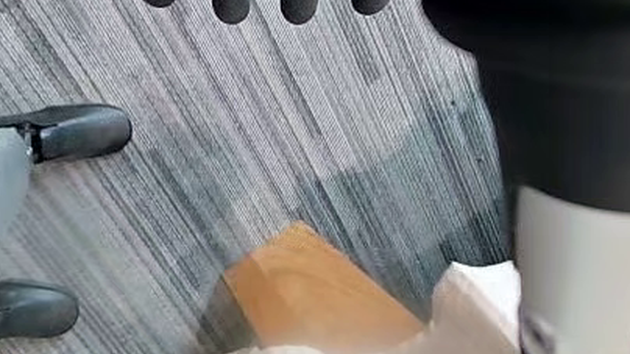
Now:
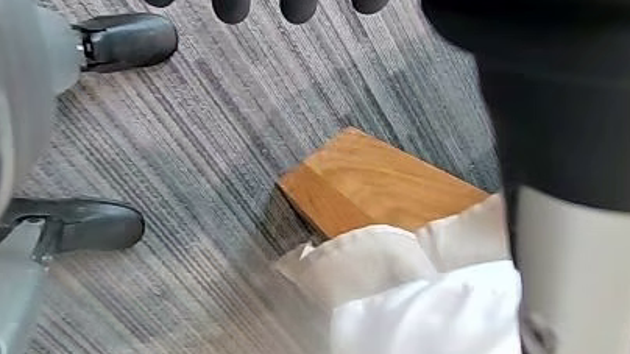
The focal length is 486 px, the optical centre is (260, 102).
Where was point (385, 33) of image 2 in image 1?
[339, 131]
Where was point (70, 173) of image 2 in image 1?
[5, 262]
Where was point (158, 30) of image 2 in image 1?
[111, 123]
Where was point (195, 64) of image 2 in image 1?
[148, 154]
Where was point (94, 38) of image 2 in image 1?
[43, 133]
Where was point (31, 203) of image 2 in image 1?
out of view
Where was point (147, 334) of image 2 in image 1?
out of view
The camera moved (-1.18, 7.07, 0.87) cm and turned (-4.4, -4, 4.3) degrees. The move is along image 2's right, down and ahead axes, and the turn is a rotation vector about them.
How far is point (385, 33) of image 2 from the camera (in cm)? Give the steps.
Same point in image 1: (339, 131)
Lens distortion: small
Corrected for the turn = (339, 131) rotated by (4.4, 4, -4.3) degrees = (375, 86)
Shift in y = 86 − 33 = 53 px
Pixels from centre = 86 − 102 = -16 px
Depth = (focal length × move down − pixels from centre × move ahead) / shift = (486 × 7.07 − (-16) × 0.87) / 53 = (3436.02 − (-13.92)) / 53 = 3449.94 / 53 = 65.1 cm
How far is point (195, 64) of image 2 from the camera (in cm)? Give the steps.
Same point in image 1: (148, 154)
Lens distortion: small
Corrected for the turn = (148, 154) rotated by (4.4, 4, -4.3) degrees = (186, 123)
Shift in y = 123 − 64 = 59 px
Pixels from centre = 123 − 102 = 21 px
Depth = (focal length × move down − pixels from centre × move ahead) / shift = (486 × 7.07 − 21 × 0.87) / 59 = (3436.02 − 18.27) / 59 = 3417.75 / 59 = 57.9 cm
